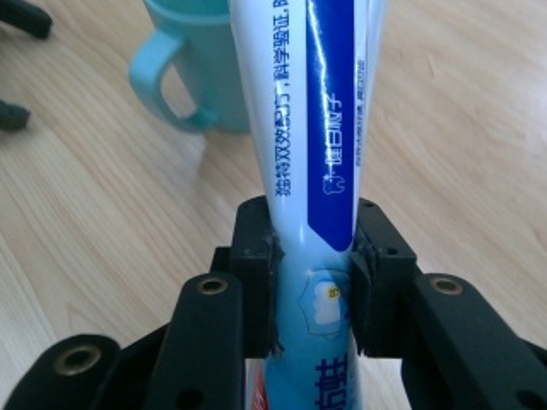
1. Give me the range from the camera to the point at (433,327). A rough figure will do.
0.06 m
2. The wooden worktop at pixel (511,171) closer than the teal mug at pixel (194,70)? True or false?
false
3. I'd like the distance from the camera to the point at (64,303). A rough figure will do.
0.22 m
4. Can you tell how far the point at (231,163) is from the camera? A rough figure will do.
0.25 m
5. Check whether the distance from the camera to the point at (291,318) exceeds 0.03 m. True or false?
true
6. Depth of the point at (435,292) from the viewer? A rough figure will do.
0.07 m
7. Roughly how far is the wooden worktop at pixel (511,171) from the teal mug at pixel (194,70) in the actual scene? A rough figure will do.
0.21 m
